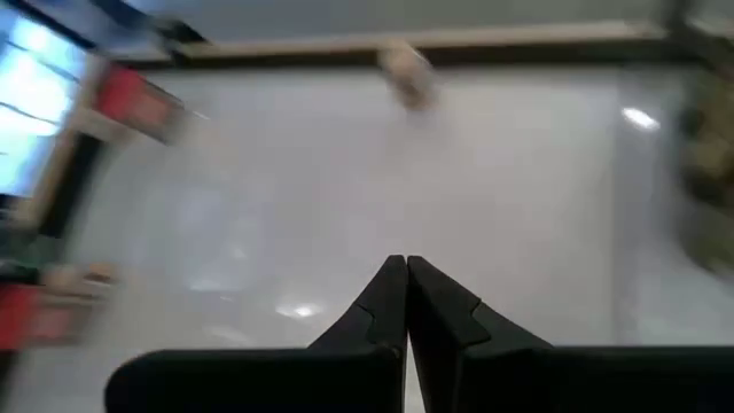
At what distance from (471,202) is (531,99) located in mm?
112

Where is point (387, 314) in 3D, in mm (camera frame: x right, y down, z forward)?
(3, 20, 69)

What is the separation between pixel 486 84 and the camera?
1.205ft

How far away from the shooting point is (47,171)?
0.599 metres

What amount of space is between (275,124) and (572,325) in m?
0.376

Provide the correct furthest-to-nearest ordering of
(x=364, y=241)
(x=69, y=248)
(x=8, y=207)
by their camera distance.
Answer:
(x=8, y=207), (x=69, y=248), (x=364, y=241)

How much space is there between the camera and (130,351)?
1.475 ft

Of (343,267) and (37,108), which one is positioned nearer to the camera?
(343,267)

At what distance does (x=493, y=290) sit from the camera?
312 millimetres

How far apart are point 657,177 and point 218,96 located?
1.661 ft

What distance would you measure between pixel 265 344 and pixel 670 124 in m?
0.412

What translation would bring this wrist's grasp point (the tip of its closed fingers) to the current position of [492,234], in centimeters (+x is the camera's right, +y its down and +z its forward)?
(9.4, 0.5, 21.7)

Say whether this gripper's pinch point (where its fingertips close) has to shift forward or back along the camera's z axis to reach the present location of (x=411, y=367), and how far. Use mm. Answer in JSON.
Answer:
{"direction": "forward", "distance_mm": 212}

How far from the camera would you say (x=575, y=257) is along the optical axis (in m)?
0.296

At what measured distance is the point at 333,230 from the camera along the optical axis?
38.8cm

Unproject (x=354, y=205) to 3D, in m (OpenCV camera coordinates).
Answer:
(-0.017, -0.002, 0.386)

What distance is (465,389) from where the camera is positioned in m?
0.057

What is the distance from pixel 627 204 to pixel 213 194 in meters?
0.437

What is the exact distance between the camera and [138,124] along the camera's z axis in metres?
0.481

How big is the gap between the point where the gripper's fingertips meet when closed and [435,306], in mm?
36

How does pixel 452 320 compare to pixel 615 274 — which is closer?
pixel 452 320

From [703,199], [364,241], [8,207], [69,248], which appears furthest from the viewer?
[8,207]

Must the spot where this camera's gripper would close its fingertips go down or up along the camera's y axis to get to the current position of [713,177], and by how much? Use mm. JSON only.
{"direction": "up", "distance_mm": 38}

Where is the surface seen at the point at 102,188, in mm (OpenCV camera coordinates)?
(-410, -30, 564)

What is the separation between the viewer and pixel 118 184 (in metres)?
0.552

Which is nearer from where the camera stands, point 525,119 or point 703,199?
point 703,199

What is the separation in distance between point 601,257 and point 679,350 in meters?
0.295
